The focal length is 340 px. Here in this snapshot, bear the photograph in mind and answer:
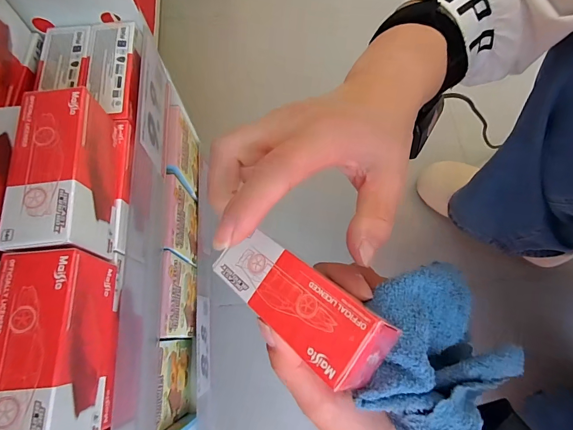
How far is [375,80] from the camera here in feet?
0.686

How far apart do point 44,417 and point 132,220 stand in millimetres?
113

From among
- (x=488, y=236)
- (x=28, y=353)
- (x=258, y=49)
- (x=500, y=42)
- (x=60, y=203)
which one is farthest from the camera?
(x=258, y=49)

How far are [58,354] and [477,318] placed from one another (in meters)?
0.568

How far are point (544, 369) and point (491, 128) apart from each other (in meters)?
0.380

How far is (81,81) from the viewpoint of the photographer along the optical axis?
9.16 inches

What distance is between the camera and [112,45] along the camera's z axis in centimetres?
24.2

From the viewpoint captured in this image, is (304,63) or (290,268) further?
(304,63)

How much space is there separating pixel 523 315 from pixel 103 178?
607 millimetres

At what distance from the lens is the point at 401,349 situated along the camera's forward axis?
6.48 inches

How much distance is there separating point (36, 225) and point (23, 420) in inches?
3.06

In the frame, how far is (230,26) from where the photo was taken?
81.3cm

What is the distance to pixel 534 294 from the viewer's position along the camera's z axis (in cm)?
54.4

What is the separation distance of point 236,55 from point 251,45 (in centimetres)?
5.3

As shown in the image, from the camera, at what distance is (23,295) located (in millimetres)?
147

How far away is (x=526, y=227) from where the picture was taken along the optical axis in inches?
16.69

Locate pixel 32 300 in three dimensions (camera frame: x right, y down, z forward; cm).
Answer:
(-10.7, 3.6, 14.7)

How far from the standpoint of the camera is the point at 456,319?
0.676ft

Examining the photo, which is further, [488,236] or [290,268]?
[488,236]

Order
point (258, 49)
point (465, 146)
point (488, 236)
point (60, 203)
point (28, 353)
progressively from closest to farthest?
point (28, 353), point (60, 203), point (488, 236), point (465, 146), point (258, 49)

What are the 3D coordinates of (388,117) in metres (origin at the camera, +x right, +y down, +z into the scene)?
(0.054, -0.052, 0.181)

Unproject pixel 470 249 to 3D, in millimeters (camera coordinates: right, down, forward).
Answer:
(308, 57, 576)

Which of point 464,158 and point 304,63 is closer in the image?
point 464,158
